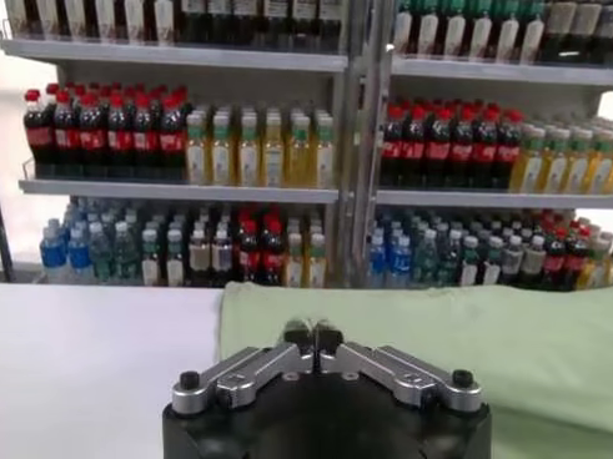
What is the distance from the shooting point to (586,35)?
3.798 feet

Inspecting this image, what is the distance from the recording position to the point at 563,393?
36.3cm

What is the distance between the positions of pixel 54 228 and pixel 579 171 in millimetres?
1574

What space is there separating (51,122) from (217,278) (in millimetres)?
627

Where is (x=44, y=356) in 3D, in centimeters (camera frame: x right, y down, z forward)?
(-23.7, 11.4, 35.6)

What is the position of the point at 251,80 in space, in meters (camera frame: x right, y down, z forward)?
(-0.184, -0.494, 1.365)

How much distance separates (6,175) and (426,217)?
169.9 centimetres

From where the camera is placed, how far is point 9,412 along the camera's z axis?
298 mm

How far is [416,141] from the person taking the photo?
3.898 ft

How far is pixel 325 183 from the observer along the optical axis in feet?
3.890

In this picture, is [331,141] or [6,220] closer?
[331,141]

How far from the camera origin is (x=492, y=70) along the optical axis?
3.697 feet

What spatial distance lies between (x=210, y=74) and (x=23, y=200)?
3.349 feet

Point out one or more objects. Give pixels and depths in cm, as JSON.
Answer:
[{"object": "shirt", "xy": [537, 361], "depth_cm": 40.3}]

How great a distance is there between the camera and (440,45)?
1.142m

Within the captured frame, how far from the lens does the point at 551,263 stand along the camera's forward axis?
4.403 ft

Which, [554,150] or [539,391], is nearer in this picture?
[539,391]

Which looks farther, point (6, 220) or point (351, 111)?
point (6, 220)
